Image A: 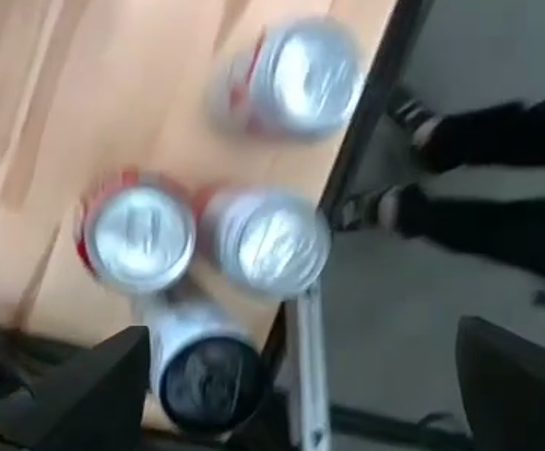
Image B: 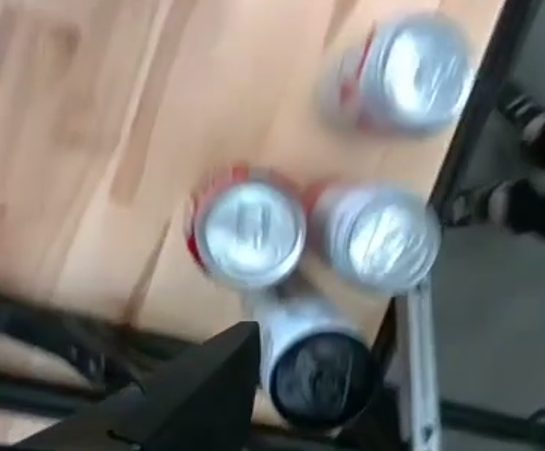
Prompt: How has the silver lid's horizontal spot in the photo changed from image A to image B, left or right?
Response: Right

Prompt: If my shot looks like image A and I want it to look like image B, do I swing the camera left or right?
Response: Left

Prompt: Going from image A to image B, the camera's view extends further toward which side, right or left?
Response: Left

